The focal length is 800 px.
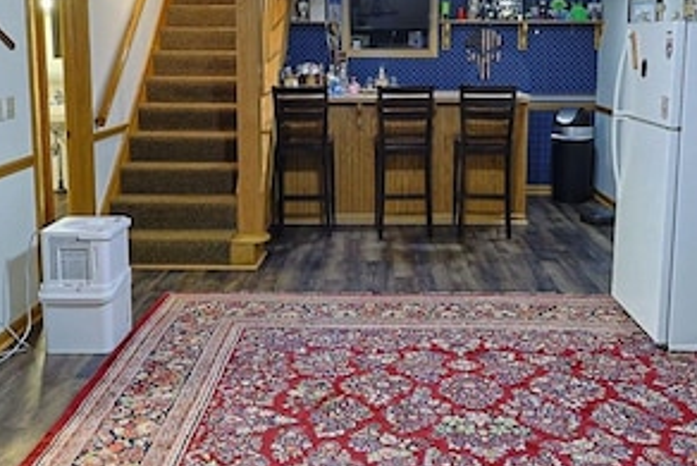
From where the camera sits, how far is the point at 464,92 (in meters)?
5.94

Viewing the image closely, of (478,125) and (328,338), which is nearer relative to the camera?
(328,338)

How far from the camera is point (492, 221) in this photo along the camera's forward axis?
6611 millimetres

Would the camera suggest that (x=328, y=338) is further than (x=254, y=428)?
Yes

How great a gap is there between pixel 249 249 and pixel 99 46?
1720mm

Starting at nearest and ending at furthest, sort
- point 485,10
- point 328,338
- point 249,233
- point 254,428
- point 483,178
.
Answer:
point 254,428 → point 328,338 → point 249,233 → point 483,178 → point 485,10

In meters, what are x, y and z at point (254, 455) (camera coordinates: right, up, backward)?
(-0.34, -0.79, -3.00)

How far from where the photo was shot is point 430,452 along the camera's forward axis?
9.85 ft

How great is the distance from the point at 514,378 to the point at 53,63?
531 centimetres

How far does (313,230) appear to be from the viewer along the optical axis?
641cm

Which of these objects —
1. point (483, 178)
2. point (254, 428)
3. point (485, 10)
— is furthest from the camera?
point (485, 10)

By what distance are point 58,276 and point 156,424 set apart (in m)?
1.14

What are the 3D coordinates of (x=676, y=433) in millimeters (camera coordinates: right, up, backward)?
(1256, -757, -3132)

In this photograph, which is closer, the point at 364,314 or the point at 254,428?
the point at 254,428

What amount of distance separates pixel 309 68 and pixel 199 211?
262cm

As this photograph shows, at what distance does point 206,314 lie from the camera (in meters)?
4.49

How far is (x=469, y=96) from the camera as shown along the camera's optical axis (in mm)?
5967

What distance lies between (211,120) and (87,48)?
1.25m

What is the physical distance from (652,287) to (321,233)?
291cm

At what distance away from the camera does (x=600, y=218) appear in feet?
21.9

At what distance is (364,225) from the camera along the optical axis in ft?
21.5

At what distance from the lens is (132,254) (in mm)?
5470

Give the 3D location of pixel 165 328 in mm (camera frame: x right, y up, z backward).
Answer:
(-955, -489, -4291)
